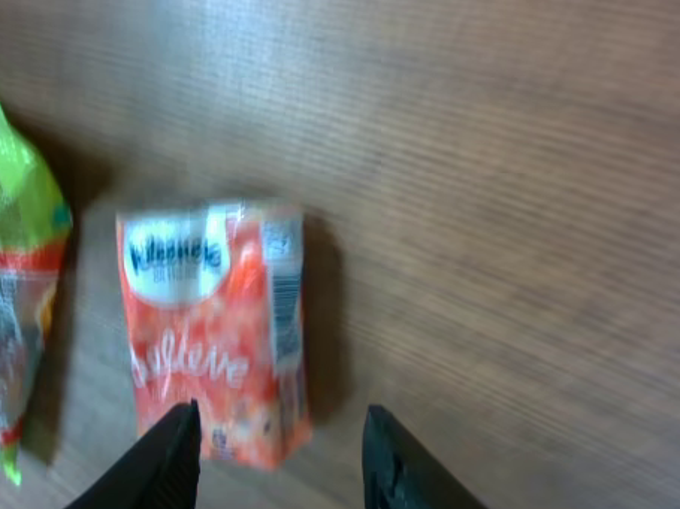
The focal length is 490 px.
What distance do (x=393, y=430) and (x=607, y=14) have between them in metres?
0.114

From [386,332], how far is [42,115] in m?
0.159

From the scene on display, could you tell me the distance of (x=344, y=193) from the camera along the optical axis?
149mm

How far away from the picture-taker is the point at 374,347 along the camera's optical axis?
0.150m

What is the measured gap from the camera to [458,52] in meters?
0.136

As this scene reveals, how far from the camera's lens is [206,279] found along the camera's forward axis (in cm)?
12.9

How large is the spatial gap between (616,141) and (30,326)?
20.4cm

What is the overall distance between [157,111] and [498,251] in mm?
122

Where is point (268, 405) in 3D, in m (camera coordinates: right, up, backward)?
(-0.020, -0.042, -0.133)

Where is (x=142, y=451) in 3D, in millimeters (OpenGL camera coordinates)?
(-29, -29, -69)

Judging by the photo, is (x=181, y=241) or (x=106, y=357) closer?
(x=181, y=241)

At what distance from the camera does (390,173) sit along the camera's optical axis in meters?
0.144

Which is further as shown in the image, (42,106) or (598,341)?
(42,106)

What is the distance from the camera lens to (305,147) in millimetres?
151

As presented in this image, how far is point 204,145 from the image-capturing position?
16.1 cm

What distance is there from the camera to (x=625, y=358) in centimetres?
13.2

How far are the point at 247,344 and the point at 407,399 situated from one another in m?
0.052

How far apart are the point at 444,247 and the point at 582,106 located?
49mm

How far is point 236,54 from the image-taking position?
0.508 feet

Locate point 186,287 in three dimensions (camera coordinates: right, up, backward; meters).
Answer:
(-0.043, -0.009, -0.131)
